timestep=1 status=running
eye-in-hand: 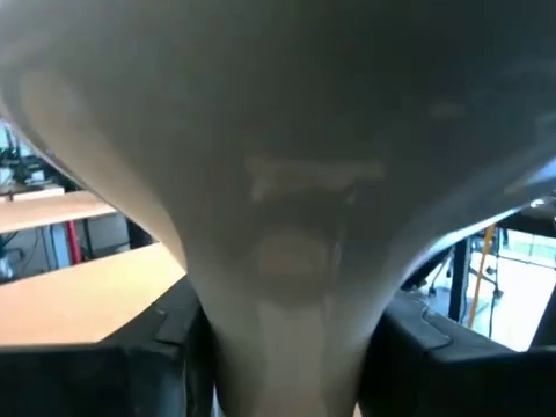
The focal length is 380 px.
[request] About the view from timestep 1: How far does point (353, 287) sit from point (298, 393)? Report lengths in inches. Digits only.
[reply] 1.0
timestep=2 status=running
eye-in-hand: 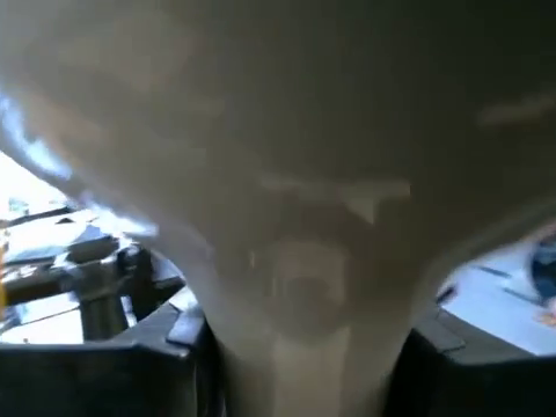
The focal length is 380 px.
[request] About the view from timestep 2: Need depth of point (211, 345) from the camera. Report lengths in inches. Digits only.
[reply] 2.8
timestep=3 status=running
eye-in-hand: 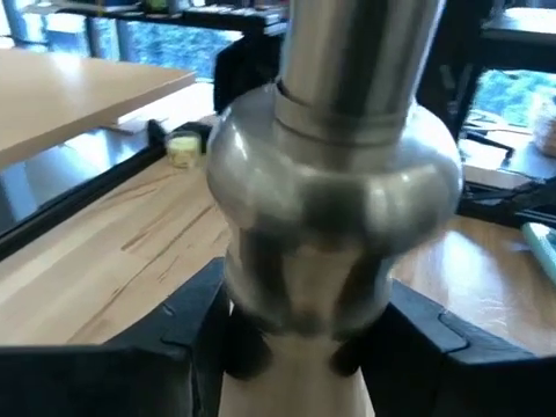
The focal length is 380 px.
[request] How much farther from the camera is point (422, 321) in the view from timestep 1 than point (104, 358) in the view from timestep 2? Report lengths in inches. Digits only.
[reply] 1.4
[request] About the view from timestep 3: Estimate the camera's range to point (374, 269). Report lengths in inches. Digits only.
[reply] 2.5
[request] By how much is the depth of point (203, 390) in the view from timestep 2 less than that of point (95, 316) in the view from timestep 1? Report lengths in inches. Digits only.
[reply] 28.9
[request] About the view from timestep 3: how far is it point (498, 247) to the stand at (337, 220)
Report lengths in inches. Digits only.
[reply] 20.6
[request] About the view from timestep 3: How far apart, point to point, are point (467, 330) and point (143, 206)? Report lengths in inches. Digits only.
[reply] 19.7
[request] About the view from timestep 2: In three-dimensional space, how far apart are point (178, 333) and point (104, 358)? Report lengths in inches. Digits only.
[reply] 1.1
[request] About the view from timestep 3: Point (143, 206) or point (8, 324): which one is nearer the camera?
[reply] point (8, 324)
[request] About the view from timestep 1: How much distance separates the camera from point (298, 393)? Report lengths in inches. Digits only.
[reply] 2.8
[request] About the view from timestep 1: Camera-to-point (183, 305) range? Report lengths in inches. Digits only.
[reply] 2.9
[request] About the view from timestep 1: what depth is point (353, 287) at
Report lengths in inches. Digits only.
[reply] 2.4
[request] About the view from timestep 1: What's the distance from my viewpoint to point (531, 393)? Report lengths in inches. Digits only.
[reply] 1.6
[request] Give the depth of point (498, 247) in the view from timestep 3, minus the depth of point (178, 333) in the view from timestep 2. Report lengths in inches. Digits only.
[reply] 17.3
